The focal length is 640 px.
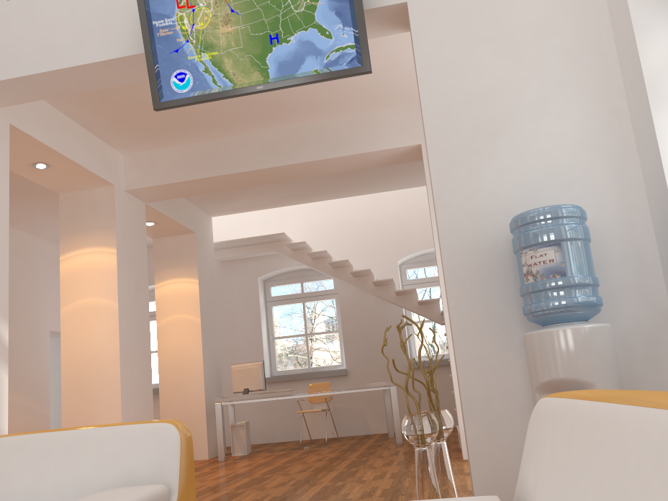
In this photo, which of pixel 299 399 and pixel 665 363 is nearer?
pixel 665 363

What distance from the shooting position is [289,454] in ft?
25.3

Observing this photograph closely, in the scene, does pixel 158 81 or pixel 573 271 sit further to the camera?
pixel 158 81

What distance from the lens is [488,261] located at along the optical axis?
3.55 meters

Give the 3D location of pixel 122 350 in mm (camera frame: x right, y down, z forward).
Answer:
(-2090, 986, 6267)

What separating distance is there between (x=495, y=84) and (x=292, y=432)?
7.38 meters

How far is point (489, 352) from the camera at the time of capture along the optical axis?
136 inches

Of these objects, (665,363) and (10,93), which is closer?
(665,363)

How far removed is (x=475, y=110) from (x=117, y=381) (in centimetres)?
432

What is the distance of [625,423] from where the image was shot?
88 centimetres

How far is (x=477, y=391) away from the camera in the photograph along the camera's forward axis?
342cm

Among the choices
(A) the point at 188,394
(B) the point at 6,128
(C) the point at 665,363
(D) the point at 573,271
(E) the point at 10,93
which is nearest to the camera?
(D) the point at 573,271

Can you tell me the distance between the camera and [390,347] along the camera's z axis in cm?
988

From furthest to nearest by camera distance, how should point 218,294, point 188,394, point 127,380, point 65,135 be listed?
1. point 218,294
2. point 188,394
3. point 127,380
4. point 65,135

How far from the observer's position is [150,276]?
10782mm

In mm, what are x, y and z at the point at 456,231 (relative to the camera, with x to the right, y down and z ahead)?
(691, -107, 3613)

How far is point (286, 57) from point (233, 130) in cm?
273

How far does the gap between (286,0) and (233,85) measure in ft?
1.96

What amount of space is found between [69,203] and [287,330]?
637 centimetres

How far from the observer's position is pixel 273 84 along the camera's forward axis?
3901 mm

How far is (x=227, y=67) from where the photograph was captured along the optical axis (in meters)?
3.94

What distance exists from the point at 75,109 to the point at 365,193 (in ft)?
14.4

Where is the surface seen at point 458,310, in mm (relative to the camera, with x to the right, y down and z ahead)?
(687, 331, 3523)
